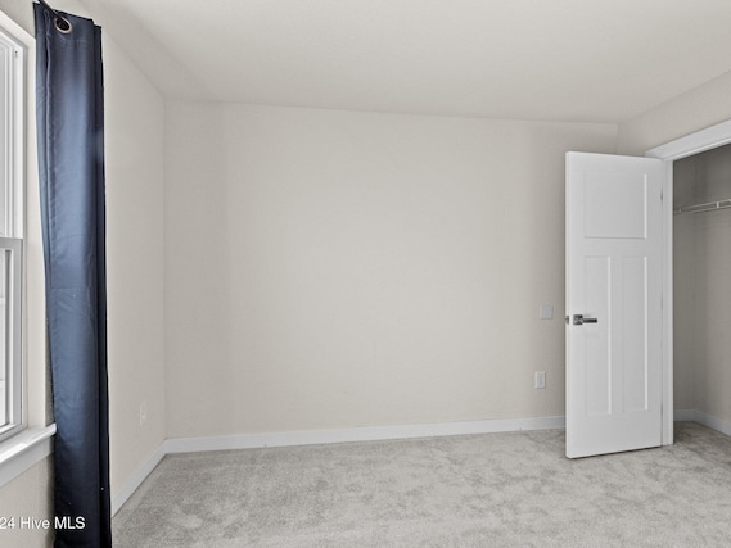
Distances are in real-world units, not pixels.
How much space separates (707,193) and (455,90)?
95.4 inches

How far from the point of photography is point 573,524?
2.36 m

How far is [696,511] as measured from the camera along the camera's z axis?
247cm

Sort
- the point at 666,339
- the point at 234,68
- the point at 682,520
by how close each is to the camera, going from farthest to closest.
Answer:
the point at 666,339 → the point at 234,68 → the point at 682,520

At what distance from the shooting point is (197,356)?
345 cm

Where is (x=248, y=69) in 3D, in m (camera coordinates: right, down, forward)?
(-0.70, -1.22, 2.91)

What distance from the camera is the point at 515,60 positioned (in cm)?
274

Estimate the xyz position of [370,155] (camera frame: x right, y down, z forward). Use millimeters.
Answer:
(40, -888, 3619)

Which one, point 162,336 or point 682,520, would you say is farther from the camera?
point 162,336

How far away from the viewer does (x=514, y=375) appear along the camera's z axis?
3.81m

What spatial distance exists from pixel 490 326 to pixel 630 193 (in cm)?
139

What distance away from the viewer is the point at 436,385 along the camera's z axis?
370cm

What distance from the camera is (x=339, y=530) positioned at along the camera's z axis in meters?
2.35

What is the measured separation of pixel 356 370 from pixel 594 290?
1.78 m

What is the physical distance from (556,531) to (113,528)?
85.1 inches

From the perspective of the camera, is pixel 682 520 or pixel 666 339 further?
pixel 666 339

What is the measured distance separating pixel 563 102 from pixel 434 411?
8.10 ft

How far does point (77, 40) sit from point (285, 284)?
76.6 inches

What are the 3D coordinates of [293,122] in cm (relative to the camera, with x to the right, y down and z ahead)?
(-52, -110, 353)

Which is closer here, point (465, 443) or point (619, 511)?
point (619, 511)

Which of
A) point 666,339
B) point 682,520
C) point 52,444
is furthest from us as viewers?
point 666,339

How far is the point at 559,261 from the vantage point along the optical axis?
3.86m

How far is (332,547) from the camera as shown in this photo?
7.26 ft
